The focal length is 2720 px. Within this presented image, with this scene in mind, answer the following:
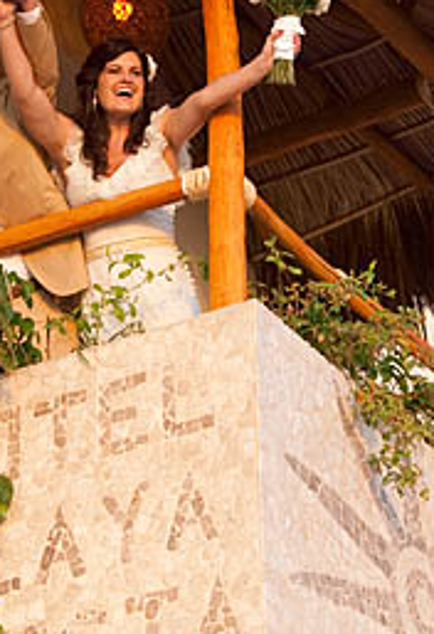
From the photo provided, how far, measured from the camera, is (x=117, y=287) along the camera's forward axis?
7.04m

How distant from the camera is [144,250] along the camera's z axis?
7.30 metres

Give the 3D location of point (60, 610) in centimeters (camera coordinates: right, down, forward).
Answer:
(-38, 71, 662)

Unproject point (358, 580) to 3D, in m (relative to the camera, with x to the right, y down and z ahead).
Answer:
(0.35, 0.66, 6.86)

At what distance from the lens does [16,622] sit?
263 inches

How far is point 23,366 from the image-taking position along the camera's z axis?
6.97 metres

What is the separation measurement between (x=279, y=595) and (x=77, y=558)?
53 centimetres

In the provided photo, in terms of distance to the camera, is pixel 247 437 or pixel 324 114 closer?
pixel 247 437

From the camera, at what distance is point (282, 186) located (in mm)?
9155

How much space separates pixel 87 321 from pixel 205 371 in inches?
19.2

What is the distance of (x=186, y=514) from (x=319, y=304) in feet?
2.92

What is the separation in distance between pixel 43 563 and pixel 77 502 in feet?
0.56

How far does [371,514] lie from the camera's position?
7.04 meters

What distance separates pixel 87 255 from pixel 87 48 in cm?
103

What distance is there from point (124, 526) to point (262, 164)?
2.63 m

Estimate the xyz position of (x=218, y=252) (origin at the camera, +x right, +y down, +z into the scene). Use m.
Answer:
(0.00, -0.16, 6.93)

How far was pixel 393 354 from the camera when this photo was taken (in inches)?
288

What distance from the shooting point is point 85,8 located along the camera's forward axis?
7.78 meters

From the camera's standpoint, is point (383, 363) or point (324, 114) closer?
point (383, 363)

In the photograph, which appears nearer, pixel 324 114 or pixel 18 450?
pixel 18 450

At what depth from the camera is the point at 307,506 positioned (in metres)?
6.69
